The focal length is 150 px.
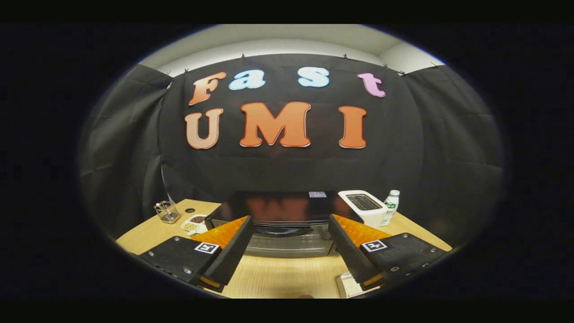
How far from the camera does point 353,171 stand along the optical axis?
0.722 m

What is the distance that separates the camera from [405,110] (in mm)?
632

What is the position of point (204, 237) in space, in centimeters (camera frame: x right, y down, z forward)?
(-6.8, 6.4, 8.9)

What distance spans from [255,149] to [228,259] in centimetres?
69.8

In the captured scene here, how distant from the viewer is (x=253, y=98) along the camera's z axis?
0.680m

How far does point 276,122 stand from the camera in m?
0.695

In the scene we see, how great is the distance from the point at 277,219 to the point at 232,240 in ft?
0.770

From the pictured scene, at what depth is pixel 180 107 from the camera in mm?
720

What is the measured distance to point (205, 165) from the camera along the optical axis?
780 millimetres

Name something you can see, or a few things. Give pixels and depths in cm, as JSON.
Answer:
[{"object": "bottle", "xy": [391, 207], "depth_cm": 45.0}]

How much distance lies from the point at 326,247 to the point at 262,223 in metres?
0.196

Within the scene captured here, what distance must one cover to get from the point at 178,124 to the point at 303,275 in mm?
1132

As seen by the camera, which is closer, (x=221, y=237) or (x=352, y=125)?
(x=221, y=237)

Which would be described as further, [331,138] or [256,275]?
[331,138]

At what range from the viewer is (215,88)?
68.3 cm

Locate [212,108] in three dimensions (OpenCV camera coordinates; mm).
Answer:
(-454, -398, 709)

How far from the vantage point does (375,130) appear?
2.219ft
